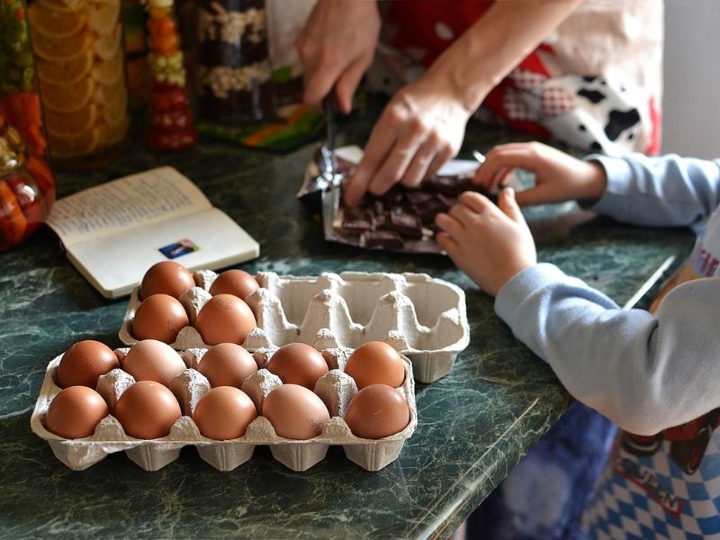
From where the picture was taken, the cardboard egg carton @ column 233, row 448 is about 89.1 cm away.
The width of the brown egg @ column 295, row 412 is 4.2 cm.
At full length, the cardboard egg carton @ column 233, row 448 measures close to 25.4 cm.
The distance separating the broken chocolate piece @ column 382, row 239 and the chocolate wrapper @ column 393, row 206 is roughly 5.5 cm.
The nearer to the camera, of the broken chocolate piece @ column 382, row 239 and the brown egg @ column 295, row 412, is the brown egg.
